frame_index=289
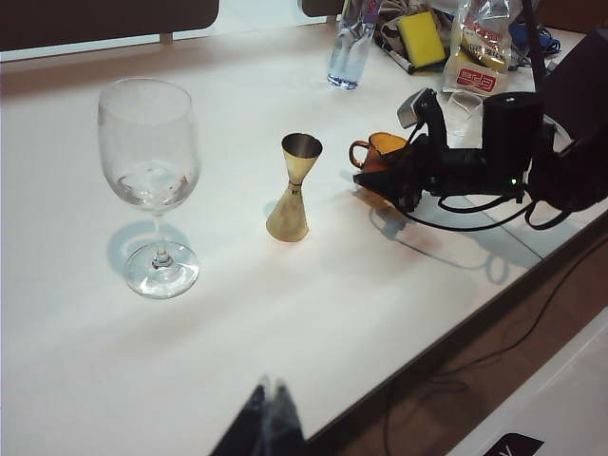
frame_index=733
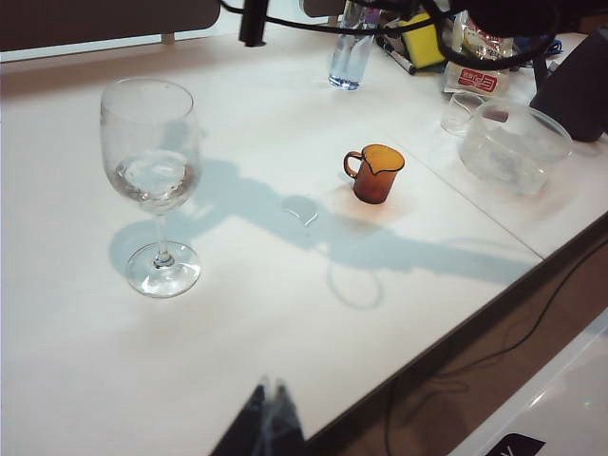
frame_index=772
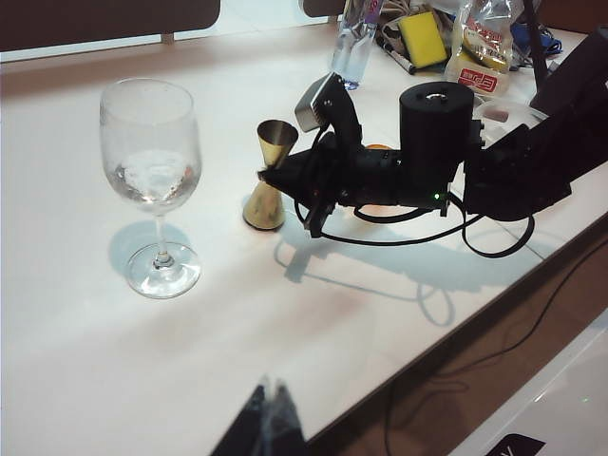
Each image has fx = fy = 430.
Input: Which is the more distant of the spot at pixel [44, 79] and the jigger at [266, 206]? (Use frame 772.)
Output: The spot at pixel [44, 79]
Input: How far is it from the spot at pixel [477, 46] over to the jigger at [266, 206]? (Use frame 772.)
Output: 0.590m
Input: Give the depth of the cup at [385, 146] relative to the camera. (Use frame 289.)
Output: 0.578m
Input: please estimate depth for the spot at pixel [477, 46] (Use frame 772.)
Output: 0.831m
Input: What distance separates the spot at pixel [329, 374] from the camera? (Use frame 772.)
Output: 0.413m
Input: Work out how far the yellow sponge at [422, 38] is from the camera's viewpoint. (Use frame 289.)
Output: 0.894m
